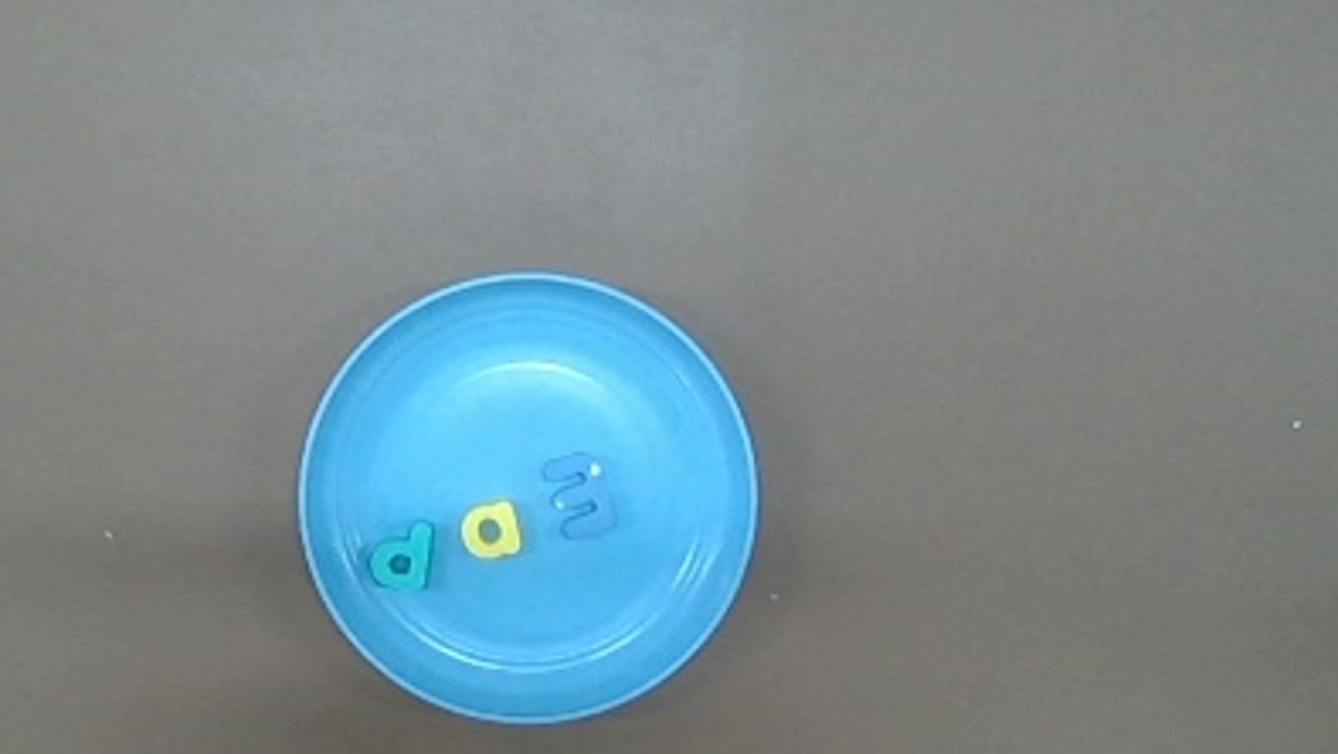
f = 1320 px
Planning a pinch grasp on the blue plate @ column 531, row 490: how wide is it? A rough figure will do.
The breadth of the blue plate @ column 531, row 490 is about 20 centimeters.
